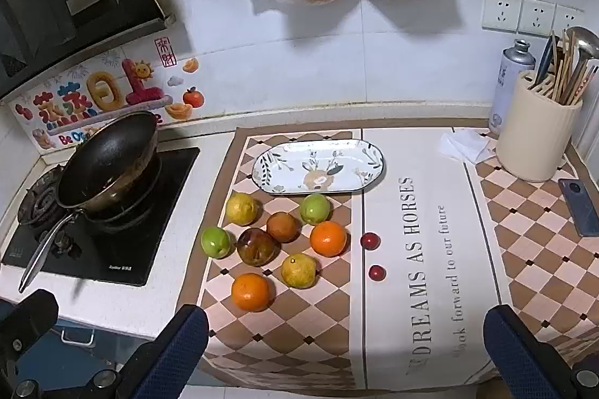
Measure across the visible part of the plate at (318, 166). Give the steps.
Actual size ≈ 28.7 cm
Edge pixels: (252, 169), (386, 164)
Size in pixels = √((386 - 252)² + (169 - 164)²) = 134 px
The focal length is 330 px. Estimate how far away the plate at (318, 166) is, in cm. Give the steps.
Distance = focal length × actual size / size in pixels = 330 × 28.7 / 134 = 70.7 cm
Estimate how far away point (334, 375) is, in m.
0.547
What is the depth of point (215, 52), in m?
0.667
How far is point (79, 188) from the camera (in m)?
0.630
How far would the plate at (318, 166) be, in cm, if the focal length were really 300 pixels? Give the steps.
Distance = focal length × actual size / size in pixels = 300 × 28.7 / 134 = 64.3 cm
